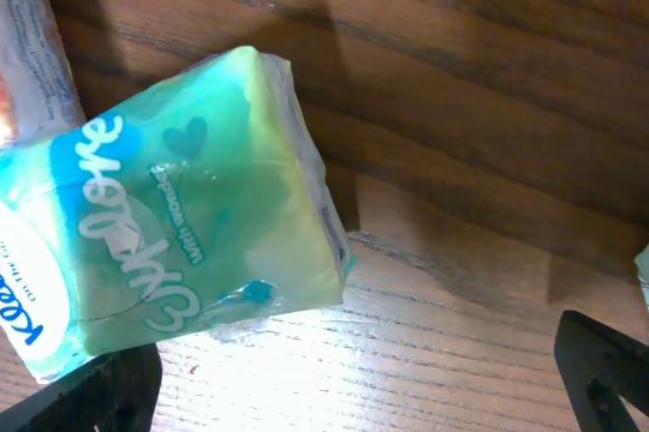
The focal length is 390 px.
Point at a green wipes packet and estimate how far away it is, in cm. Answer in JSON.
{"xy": [154, 233], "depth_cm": 6.7}
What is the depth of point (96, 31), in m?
0.090
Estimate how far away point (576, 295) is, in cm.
10.3
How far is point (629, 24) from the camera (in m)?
0.086
